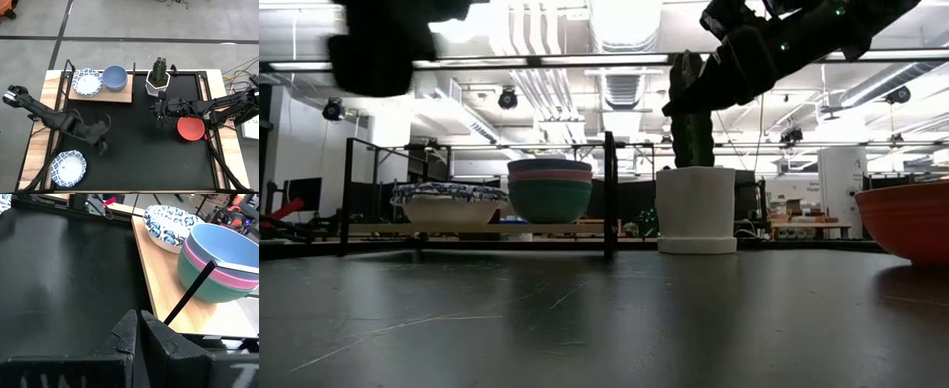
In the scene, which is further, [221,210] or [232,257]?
[221,210]

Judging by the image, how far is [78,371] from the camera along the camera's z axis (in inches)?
1.33

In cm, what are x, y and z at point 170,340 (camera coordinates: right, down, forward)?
(1.6, 1.9, 6.9)

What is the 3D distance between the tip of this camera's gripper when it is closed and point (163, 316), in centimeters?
18.2

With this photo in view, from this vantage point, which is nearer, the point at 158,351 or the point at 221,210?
the point at 158,351

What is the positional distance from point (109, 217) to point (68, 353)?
0.45m

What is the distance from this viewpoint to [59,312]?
0.29m

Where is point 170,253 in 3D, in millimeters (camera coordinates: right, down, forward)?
(99, -93, 432)

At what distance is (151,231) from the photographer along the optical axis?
399 mm

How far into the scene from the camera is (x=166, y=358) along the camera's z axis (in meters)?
0.06

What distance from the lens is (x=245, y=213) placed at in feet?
8.43

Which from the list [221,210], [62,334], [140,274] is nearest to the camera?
[62,334]

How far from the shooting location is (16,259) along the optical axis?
1.144ft

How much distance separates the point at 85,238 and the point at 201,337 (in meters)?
0.37

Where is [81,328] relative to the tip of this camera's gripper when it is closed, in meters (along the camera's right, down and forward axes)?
(-0.087, 0.043, 0.175)

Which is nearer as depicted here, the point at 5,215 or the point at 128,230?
the point at 5,215

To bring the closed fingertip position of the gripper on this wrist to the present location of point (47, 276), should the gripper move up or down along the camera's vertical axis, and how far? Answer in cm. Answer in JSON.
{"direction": "up", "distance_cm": 4.8}

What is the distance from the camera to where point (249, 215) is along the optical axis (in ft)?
8.45

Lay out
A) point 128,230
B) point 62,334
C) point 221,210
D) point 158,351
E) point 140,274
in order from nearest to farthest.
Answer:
point 158,351, point 62,334, point 140,274, point 128,230, point 221,210

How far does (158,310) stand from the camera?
0.29m

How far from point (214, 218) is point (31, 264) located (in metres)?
2.44

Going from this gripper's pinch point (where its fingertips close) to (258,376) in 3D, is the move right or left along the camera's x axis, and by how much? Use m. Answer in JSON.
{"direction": "right", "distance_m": 0.019}

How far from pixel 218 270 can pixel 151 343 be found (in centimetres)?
22.1

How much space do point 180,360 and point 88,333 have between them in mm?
246

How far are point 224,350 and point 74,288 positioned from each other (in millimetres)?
307

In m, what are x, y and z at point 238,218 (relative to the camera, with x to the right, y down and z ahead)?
(1.330, -0.883, 2.150)

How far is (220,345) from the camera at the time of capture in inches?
12.78
